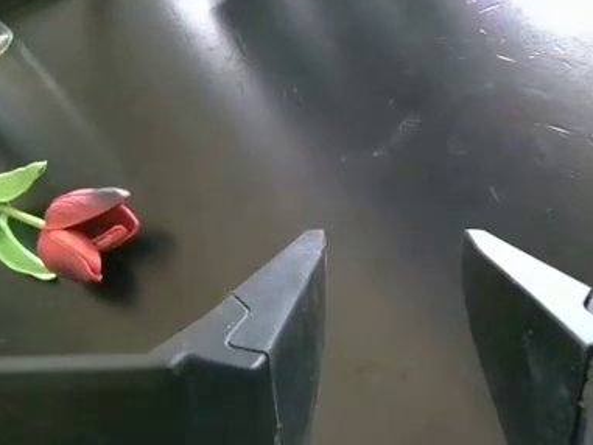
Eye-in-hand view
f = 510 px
Q: If columns are counted from the image's left edge, is the stem near 2,209's column number minus the dark red tulip near 92,224's negative or positive?
a) negative b) positive
A: a) negative
Q: If the arm must approach the stem near 2,209 from the side without crossing over the dark red tulip near 92,224 in the image, should it come from the left or right?
a) left b) right
A: a) left
